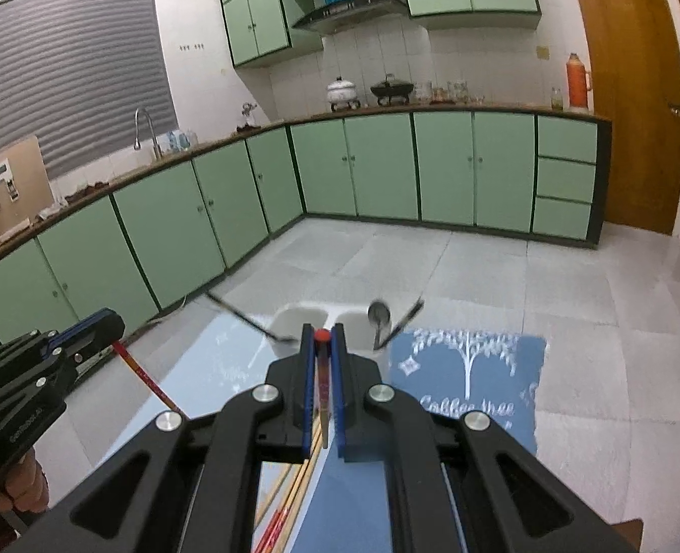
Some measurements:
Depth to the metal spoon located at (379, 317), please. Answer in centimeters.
36.8 centimeters
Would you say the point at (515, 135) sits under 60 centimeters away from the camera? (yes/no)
no
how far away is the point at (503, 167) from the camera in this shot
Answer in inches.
58.5 inches
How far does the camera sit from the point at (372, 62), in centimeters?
195.7 centimeters
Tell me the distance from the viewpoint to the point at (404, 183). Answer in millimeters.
1877 millimeters
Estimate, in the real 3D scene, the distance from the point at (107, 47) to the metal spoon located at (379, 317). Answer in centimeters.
232.0 centimeters
